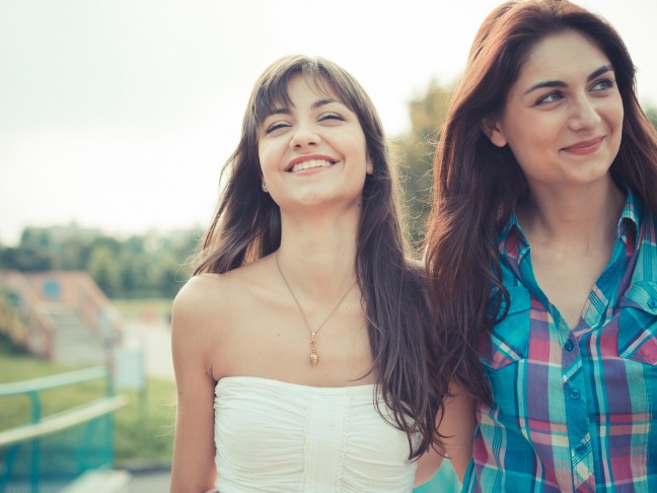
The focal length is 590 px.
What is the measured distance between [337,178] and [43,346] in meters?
14.5

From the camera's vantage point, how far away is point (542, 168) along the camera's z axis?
88.8 inches

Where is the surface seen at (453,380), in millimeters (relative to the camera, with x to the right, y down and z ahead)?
(503, 540, 2388)

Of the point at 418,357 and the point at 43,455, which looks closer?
the point at 418,357

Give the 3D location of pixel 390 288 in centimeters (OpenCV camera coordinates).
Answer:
(26, 18, 249)

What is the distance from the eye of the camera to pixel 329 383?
2311 millimetres

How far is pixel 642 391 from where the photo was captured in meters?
1.98

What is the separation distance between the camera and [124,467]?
8.21 meters

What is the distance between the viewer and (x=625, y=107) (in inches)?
93.6

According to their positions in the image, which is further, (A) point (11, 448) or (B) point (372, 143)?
(A) point (11, 448)

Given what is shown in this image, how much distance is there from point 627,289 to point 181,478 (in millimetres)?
1896

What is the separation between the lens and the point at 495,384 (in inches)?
88.4

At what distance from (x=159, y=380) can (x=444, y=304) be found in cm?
1413

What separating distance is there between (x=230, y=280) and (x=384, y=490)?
1.06m

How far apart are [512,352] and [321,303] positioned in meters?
0.79

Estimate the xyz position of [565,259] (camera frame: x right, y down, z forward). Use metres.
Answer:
(0.93, 0.05, 2.35)

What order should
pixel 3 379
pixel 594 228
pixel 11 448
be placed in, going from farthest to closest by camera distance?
pixel 3 379 > pixel 11 448 > pixel 594 228

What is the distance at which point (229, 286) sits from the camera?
2.54m

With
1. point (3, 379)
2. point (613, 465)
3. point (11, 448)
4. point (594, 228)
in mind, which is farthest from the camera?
point (3, 379)

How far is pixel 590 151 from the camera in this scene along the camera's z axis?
2167 millimetres

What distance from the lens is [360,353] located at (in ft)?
7.83

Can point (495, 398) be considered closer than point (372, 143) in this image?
Yes

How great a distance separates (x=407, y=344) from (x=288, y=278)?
23.0 inches
